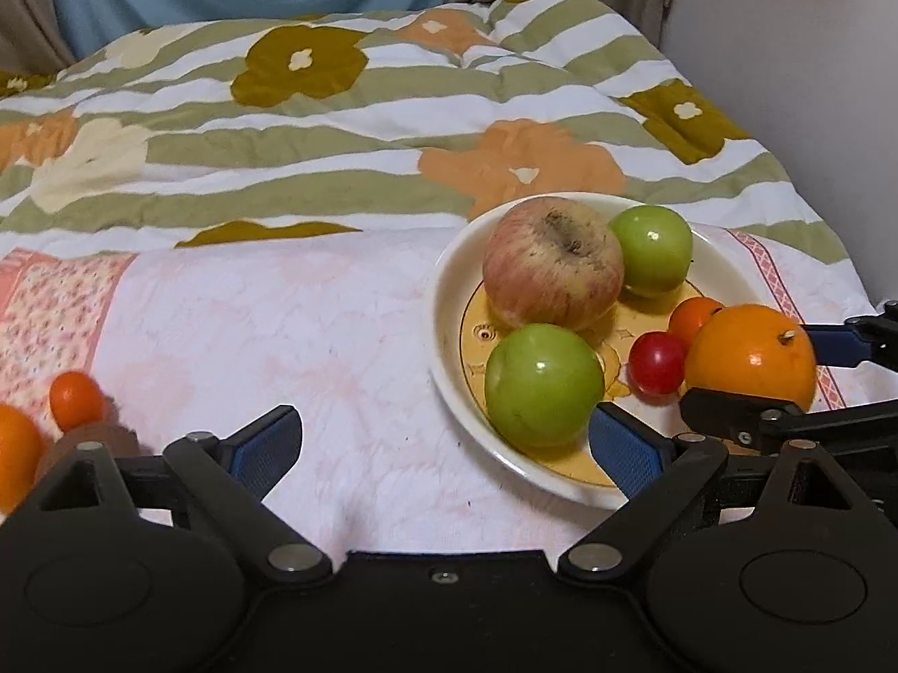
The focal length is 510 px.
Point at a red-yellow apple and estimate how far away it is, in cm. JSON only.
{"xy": [551, 262], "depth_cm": 22.6}
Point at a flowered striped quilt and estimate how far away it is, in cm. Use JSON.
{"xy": [316, 128], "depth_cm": 71.8}
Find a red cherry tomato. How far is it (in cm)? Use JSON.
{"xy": [658, 363], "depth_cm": 23.5}
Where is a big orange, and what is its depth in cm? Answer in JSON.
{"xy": [753, 356], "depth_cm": 16.9}
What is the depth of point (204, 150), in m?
0.684
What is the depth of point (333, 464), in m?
0.226
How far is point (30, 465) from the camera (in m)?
0.183
